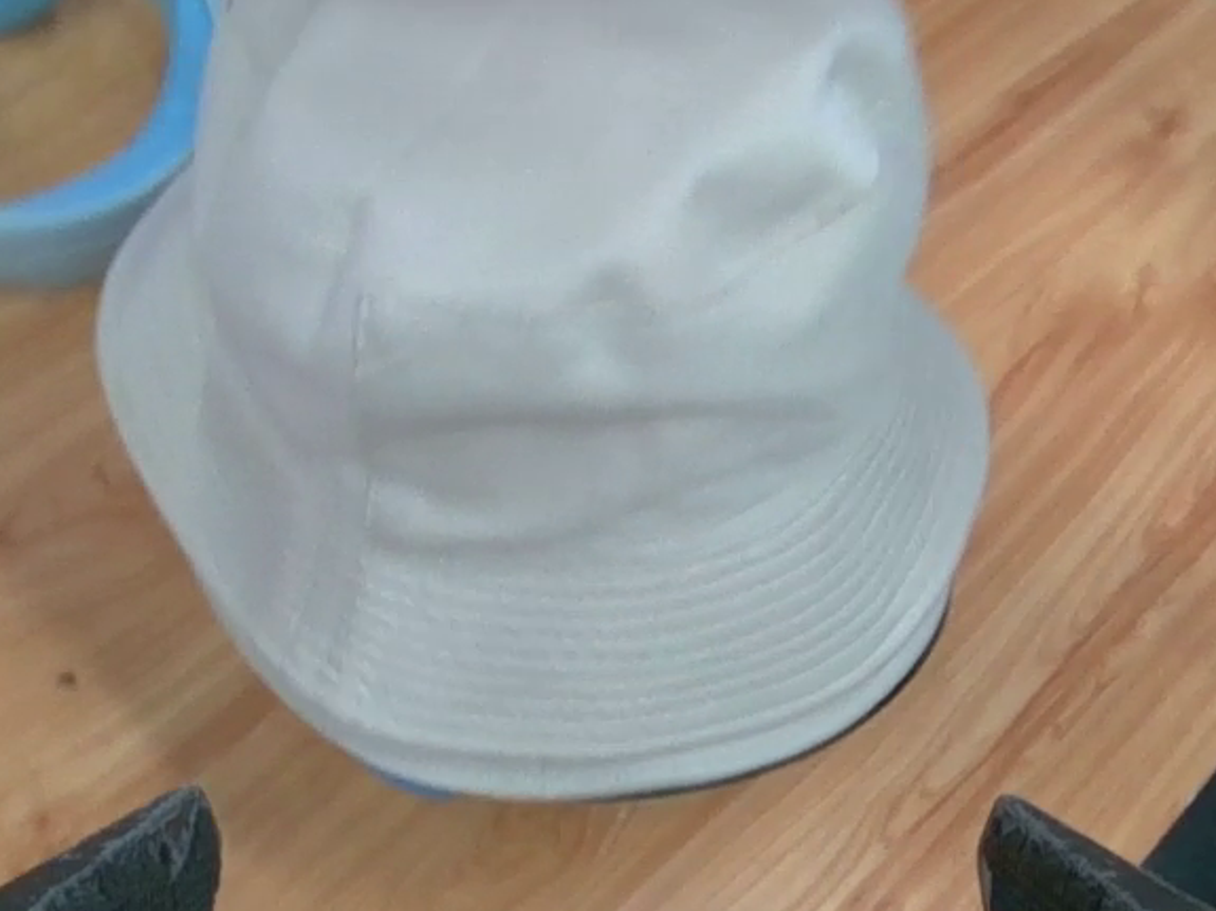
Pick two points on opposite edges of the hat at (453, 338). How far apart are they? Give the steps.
True size ≈ 26.2 cm
Edges: (98, 338), (954, 338)
Apparent size = 954 - 98 = 856 px
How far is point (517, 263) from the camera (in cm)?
28.0
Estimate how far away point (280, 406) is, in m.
0.33
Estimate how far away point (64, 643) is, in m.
0.48
